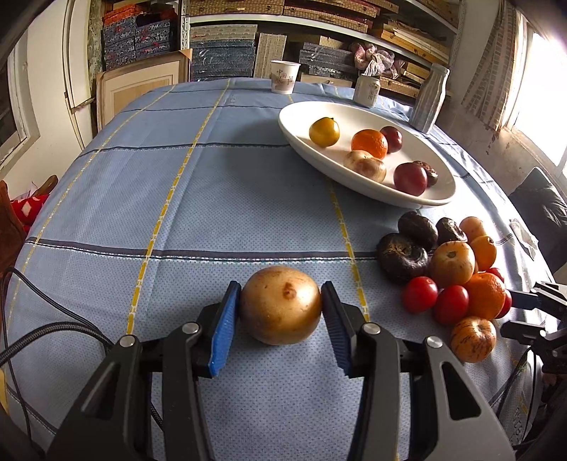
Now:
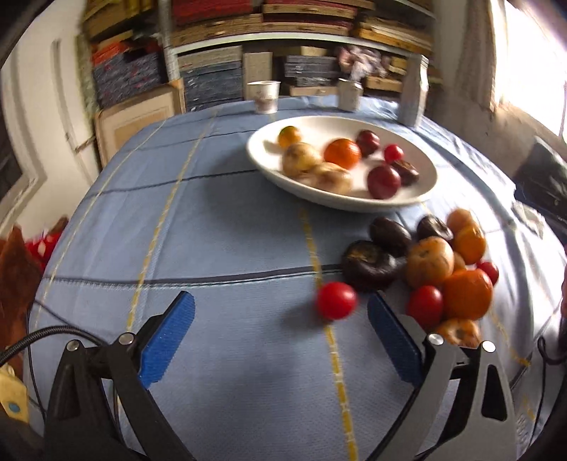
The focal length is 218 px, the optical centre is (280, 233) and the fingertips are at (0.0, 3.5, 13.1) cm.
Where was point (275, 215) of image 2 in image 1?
[304, 195]
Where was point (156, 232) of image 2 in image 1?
[169, 195]
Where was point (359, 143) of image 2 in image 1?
[385, 138]
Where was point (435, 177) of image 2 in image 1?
[454, 184]
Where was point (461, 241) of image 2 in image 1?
[476, 247]
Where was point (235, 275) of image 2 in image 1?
[266, 253]
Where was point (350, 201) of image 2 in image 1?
[388, 192]
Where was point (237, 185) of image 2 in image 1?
[260, 158]
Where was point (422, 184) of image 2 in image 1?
[441, 188]
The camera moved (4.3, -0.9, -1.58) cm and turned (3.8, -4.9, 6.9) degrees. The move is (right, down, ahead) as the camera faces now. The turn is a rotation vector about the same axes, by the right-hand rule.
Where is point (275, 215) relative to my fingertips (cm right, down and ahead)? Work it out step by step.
In image 1: (304, 195)
Lens distortion: small
With the camera's turn undone = (304, 195) rotated by (-3.8, 4.9, -6.9) degrees = (319, 206)
Shift in x = 319 − 275 = 44 px
Pixels from centre = 319 − 280 = 39 px
Depth = (focal length × move right − pixels from centre × move ahead) ÷ shift = (218 × 4.3 − 39 × (-1.58)) ÷ 44 = (937.4 − (-61.62)) ÷ 44 = 999.02 ÷ 44 = 22.7 cm
Right of the camera = (x − centre x) × depth ÷ focal length = (275 − 280) × 22.7 ÷ 218 = -0.5 cm
Down from the camera = (y − centre y) × depth ÷ focal length = (215 − 233) × 22.7 ÷ 218 = -1.9 cm
Offset = (right, down, depth) − fingertips = (-0.5, -1.9, 22.7) − (0.0, 3.5, 13.1) = (-0.5, -5.4, 9.6) cm
Would the fingertips close on that exact spot? no
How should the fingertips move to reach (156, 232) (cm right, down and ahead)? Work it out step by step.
In image 1: (169, 195)
Lens distortion: too large to triangulate
Depth by eye ≈ 21.1 cm
Right of the camera ≈ -13.5 cm
Down from the camera ≈ -0.2 cm
Offset = (right, down, depth) − fingertips = (-13.5, -0.2, 21.1) − (0.0, 3.5, 13.1) = (-13.5, -3.7, 8.0) cm
Would the fingertips close on that exact spot? no
